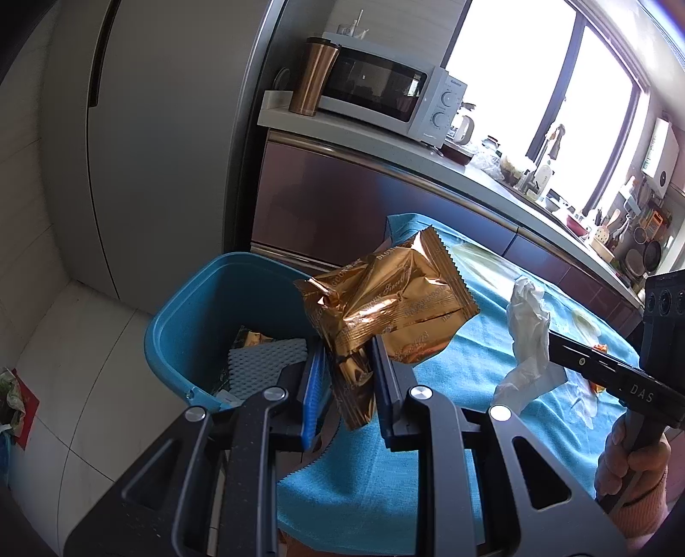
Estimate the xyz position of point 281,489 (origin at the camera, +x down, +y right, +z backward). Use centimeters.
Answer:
(13.7, -4.2, -12.6)

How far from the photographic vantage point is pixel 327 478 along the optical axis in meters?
0.134

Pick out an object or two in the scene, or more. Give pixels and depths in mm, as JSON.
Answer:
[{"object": "blue bin", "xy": [180, 317], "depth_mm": 246}, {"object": "gold wrapper", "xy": [385, 309], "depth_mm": 128}, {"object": "blue-clothed table", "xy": [457, 372], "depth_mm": 210}]

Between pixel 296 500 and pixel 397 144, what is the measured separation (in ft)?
2.131

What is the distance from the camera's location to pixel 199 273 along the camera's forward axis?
0.268 metres

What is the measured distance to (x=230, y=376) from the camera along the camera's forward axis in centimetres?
31.9

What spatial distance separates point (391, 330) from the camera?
0.128m

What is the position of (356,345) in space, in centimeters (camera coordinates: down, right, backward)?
(2.9, 0.5, -11.1)

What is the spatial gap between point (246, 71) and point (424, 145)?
571 millimetres

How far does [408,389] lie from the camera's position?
3.12 inches

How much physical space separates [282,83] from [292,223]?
1.243ft

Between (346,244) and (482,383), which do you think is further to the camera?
(346,244)

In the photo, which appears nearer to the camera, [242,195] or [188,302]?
[188,302]

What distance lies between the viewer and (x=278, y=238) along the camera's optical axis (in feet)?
2.300

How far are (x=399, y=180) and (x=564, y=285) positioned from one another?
2.544 feet

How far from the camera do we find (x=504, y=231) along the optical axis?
64.3cm

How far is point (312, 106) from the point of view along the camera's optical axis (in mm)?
524
